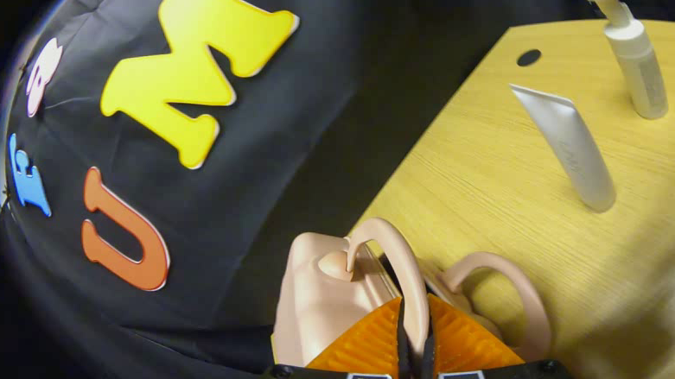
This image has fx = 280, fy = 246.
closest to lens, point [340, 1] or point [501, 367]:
Point [501, 367].
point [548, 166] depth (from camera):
24.6 cm.
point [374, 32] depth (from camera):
41.3 cm.
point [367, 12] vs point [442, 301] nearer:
Point [442, 301].
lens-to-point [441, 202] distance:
38.3 cm.
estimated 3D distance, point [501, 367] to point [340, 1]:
54.8 cm.
